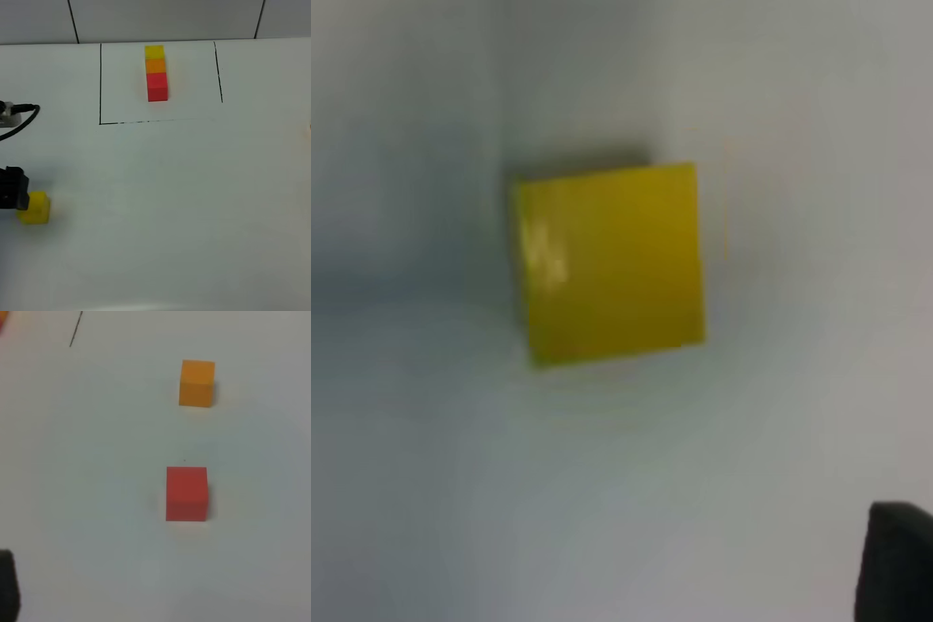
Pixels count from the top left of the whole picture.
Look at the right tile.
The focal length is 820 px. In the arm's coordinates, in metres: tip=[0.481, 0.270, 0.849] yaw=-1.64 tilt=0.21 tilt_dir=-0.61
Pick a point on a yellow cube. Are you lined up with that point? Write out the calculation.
Yellow cube: at (610, 261)
Where the gripper would land: (531, 371)
Gap right in the image ≈ 0.016 m
Gap up in the image ≈ 0.031 m
Image right, in the arm's axes = (cos(yaw), sin(yaw)) = (cos(-1.64), sin(-1.64)) = (-0.069, -0.998)
Image up, in the arm's axes = (-sin(yaw), cos(yaw)) = (0.998, -0.069)
Move = gap right × image right + gap up × image up = 0.016 × (-0.069, -0.998) + 0.031 × (0.998, -0.069) = (0.030, -0.018) m
Goal = tip + move = (0.481, 0.270) + (0.030, -0.018) = (0.511, 0.252) m
Distance to move = √(0.030² + (-0.018)²) = 0.035 m
Lined up (within 0.02 m)? 0.035 ≥ 0.02, so no
